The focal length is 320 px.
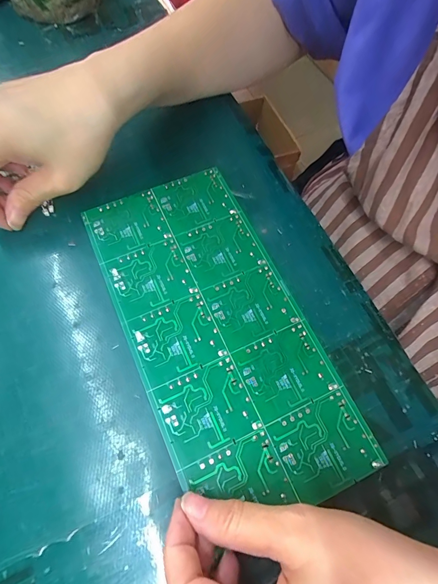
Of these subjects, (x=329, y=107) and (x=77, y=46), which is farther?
(x=329, y=107)

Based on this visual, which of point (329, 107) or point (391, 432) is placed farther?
point (329, 107)

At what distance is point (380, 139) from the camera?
0.706ft

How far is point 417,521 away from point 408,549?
0.233 ft

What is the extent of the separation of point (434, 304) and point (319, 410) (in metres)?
0.13

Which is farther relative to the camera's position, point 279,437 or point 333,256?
point 333,256

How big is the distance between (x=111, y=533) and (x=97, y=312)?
12.5cm

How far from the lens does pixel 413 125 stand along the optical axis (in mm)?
193

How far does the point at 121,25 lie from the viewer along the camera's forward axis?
0.33 m

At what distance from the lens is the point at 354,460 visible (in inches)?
6.95

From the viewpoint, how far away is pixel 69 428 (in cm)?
18.6

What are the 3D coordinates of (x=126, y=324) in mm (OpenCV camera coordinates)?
(-59, 21, 206)

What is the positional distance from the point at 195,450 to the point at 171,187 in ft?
0.60

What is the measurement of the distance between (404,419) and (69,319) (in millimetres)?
219

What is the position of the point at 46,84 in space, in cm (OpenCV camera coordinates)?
(-10.9, -13.1, 20.3)

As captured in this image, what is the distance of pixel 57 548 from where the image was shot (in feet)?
0.54

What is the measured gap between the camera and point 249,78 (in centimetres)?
28.9

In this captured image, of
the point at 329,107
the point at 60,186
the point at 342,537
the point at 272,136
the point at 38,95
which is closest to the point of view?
the point at 342,537

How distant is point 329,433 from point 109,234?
0.19 meters

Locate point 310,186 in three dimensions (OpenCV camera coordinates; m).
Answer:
(0.098, -0.113, 0.344)

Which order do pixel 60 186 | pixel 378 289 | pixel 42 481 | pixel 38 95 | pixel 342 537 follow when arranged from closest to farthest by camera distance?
pixel 342 537 < pixel 42 481 < pixel 38 95 < pixel 60 186 < pixel 378 289

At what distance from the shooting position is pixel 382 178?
0.22m

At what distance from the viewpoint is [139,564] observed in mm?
163
